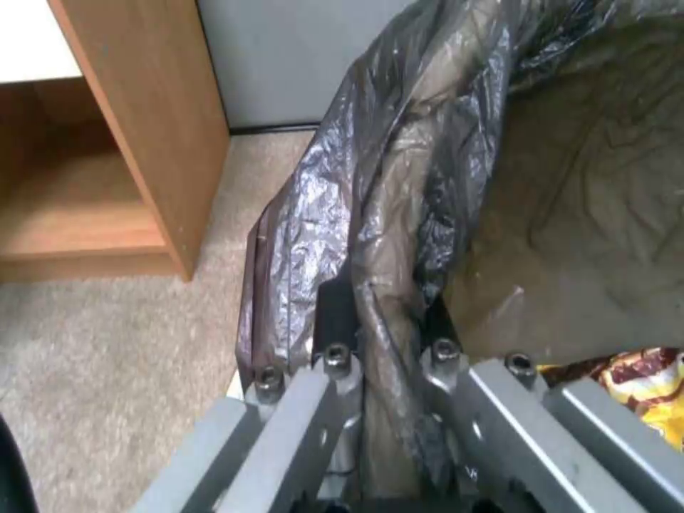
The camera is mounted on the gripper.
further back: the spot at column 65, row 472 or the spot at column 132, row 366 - The spot at column 132, row 366
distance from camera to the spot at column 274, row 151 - 0.775m
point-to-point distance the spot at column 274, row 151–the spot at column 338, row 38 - 0.224m
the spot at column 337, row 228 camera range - 0.139m
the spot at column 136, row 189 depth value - 0.634m
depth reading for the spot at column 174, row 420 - 0.495m
